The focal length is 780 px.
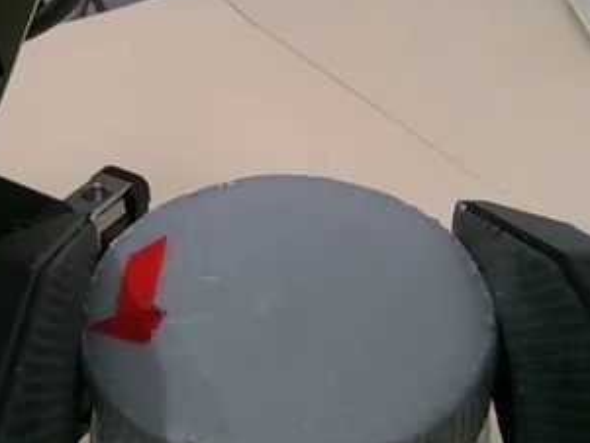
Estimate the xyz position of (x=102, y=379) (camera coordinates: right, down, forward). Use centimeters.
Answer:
(-2.1, 1.7, 8.4)

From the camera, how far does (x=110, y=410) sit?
0.082m

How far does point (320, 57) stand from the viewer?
0.528 m

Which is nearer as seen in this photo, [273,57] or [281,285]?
[281,285]

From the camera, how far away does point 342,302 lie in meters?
0.090

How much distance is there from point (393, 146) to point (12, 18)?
333 millimetres

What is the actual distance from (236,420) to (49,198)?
0.255ft

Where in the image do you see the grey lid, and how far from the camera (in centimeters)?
[287, 318], 8.8 centimeters

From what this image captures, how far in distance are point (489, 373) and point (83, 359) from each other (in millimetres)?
45

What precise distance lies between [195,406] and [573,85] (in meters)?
0.451

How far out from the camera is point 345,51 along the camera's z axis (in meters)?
0.534

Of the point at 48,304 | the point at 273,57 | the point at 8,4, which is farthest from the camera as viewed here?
the point at 273,57

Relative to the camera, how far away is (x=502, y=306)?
0.094 m

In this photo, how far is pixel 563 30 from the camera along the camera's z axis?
0.543 metres

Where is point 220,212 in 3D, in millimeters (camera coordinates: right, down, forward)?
(-10, -1, 102)

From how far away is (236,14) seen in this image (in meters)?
0.595

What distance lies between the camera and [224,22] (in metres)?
0.586
